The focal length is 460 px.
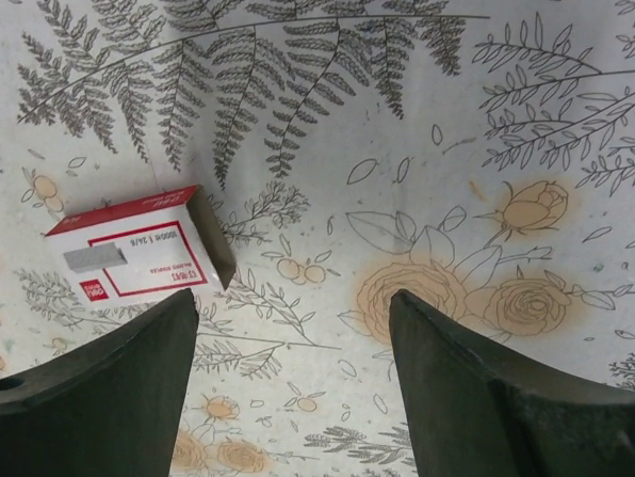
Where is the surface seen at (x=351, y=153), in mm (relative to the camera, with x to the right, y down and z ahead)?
(11, -28, 152)

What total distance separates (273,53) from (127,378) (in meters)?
0.10

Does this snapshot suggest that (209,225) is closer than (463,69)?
No

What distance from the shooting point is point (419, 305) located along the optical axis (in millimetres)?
123

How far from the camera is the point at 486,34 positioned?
128 mm

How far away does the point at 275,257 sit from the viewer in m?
0.18

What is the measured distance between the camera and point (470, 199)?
5.99 inches

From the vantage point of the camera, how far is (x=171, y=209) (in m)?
0.16

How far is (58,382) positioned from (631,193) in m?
0.16

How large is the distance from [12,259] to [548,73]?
0.23 meters

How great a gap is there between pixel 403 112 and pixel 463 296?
72 mm

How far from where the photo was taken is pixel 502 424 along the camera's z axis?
0.224 feet

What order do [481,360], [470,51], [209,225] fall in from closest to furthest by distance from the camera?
[481,360]
[470,51]
[209,225]

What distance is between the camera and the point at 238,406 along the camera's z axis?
229 millimetres

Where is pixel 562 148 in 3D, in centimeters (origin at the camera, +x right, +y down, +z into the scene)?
(7.2, -2.6, 13.9)

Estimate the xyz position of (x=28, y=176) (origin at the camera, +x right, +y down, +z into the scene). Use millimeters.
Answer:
(-118, -25, 181)

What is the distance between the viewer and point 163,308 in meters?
0.12

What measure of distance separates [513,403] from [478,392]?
0.01 metres

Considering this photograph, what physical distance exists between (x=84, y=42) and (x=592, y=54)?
0.15 metres

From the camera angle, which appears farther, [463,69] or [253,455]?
[253,455]

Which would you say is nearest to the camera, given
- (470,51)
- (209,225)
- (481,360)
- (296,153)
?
(481,360)

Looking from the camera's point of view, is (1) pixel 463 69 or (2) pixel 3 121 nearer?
(1) pixel 463 69

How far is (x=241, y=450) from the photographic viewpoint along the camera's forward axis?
24.8 centimetres
